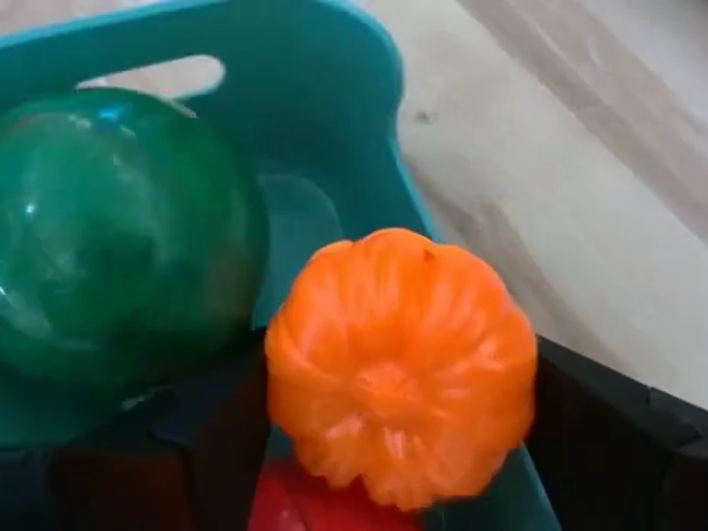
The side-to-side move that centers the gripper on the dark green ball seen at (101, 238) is 54 mm left.
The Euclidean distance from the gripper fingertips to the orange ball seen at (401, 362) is 29 mm.
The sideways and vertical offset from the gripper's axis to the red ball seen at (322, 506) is 16 mm left and 17 mm down.
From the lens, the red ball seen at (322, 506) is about 90 mm away.
